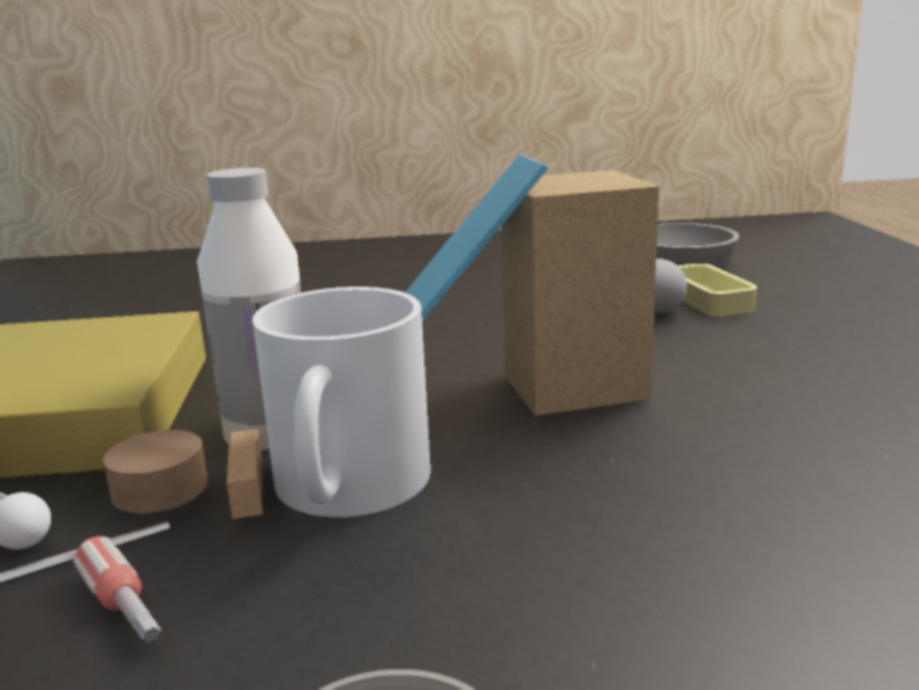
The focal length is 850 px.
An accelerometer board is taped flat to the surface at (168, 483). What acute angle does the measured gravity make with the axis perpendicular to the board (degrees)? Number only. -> 90
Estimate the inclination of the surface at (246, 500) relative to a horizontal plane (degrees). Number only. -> 90
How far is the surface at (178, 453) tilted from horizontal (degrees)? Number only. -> 1
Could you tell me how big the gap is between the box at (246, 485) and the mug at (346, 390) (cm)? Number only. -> 0.6
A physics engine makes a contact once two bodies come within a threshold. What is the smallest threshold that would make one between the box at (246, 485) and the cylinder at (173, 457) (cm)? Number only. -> 1.4
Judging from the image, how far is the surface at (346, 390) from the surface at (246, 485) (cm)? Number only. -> 7.1
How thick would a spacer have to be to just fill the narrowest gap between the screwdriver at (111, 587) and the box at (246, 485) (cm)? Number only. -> 5.4
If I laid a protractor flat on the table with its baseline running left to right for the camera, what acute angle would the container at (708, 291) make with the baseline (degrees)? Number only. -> 74
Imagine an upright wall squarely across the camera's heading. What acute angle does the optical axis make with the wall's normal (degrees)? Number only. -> 20
